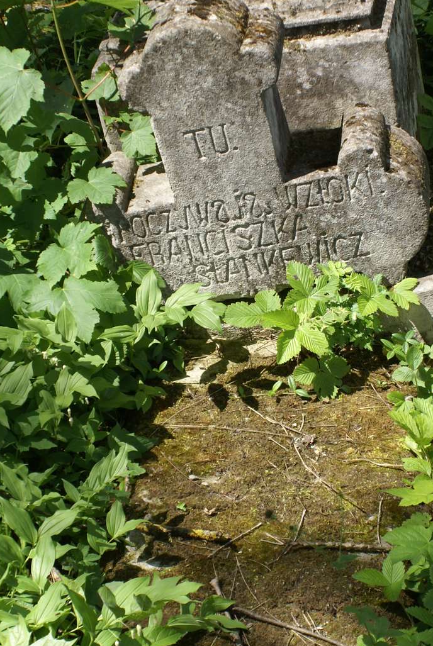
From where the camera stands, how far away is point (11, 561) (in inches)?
94.1

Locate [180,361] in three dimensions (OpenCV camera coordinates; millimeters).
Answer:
(-133, 143, 3367)

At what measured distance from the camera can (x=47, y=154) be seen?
3067 mm

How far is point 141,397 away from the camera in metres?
3.16

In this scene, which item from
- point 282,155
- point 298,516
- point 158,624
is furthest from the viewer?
point 282,155

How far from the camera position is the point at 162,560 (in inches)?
106

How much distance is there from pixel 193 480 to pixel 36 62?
1.94 meters

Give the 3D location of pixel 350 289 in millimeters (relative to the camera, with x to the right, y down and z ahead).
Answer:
(486, -124, 3244)

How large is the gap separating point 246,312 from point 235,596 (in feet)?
3.40

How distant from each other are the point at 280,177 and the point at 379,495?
3.84ft

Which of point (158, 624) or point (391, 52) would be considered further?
point (391, 52)

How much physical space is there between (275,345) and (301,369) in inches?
12.2

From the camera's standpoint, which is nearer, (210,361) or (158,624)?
(158,624)

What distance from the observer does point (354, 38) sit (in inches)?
130

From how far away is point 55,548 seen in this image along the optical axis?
7.96 ft

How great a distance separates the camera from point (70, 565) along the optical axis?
257 centimetres

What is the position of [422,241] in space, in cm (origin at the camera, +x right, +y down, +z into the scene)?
(75, -29, 323)

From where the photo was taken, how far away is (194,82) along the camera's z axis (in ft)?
9.87

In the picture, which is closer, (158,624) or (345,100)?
(158,624)

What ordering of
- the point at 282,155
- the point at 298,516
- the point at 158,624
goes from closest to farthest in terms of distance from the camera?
the point at 158,624
the point at 298,516
the point at 282,155

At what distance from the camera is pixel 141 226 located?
11.0 ft

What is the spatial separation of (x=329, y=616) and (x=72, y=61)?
3008 mm

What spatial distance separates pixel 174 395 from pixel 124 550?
73 cm
